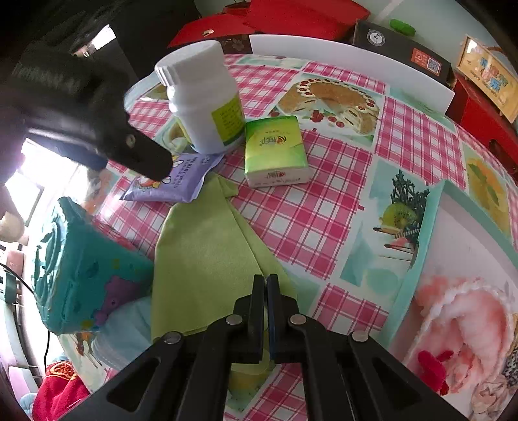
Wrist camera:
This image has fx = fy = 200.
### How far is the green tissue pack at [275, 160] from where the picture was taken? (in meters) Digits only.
0.137

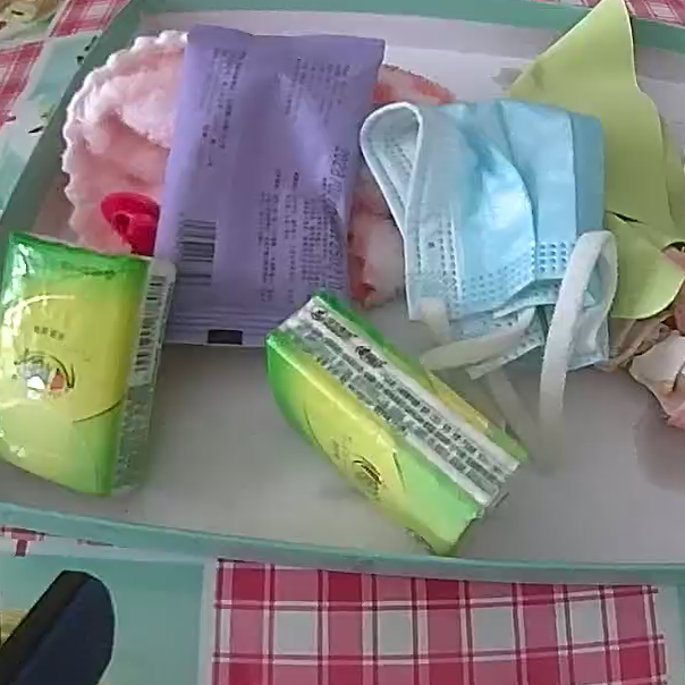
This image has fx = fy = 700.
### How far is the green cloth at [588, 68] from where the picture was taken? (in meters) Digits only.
0.256

